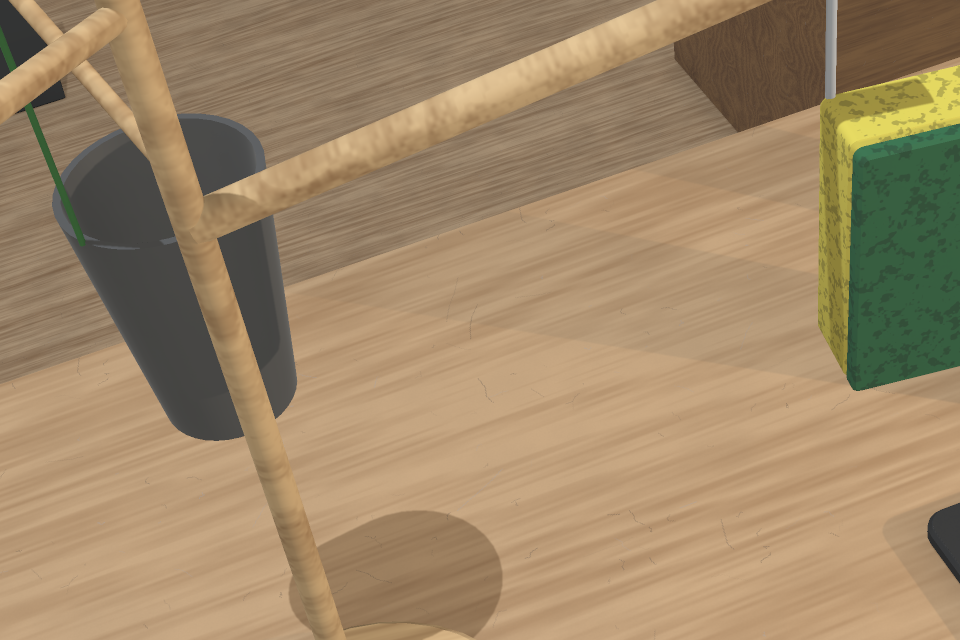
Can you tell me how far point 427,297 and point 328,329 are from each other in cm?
5.4

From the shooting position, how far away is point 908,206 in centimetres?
44.7

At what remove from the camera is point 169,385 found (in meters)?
0.595

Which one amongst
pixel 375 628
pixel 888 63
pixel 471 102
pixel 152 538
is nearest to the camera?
pixel 471 102

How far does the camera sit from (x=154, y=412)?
2.654ft

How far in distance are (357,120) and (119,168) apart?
5.422 ft

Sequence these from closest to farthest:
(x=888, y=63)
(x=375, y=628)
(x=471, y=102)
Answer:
(x=471, y=102), (x=375, y=628), (x=888, y=63)

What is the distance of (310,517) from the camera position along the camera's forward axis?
2.444ft

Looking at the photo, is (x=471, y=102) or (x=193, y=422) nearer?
(x=471, y=102)

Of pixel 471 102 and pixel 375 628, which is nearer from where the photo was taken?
pixel 471 102

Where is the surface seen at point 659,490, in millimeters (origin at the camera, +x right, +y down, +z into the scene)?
(81, 77, 729)

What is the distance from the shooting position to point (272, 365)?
1.980ft

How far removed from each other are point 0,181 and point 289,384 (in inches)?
68.31

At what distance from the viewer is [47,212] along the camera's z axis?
217.3 centimetres

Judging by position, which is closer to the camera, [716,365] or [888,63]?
[716,365]

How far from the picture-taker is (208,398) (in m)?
0.597

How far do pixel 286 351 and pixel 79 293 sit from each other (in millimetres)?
1493

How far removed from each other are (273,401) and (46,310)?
1485 mm

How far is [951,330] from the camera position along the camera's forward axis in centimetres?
48.4

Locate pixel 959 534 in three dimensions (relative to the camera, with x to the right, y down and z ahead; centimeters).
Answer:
(20.1, 9.0, 67.9)

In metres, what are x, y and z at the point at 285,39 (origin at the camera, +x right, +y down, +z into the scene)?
(-0.288, -0.416, 2.404)

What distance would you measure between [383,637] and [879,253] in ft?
0.999

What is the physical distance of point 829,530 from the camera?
0.700 meters
